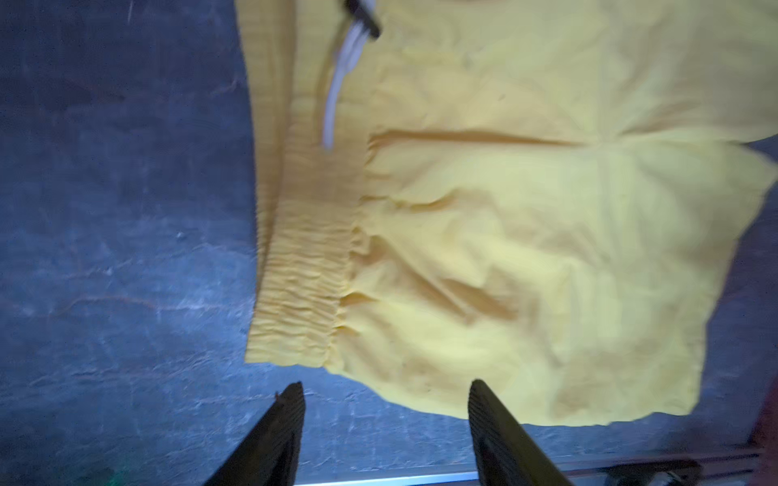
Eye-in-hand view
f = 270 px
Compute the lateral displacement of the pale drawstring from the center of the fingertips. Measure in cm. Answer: left 1.3
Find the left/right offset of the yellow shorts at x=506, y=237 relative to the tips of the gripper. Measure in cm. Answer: right 9.8
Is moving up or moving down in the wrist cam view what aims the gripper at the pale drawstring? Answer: up
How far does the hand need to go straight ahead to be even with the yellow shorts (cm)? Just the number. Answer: 13.2
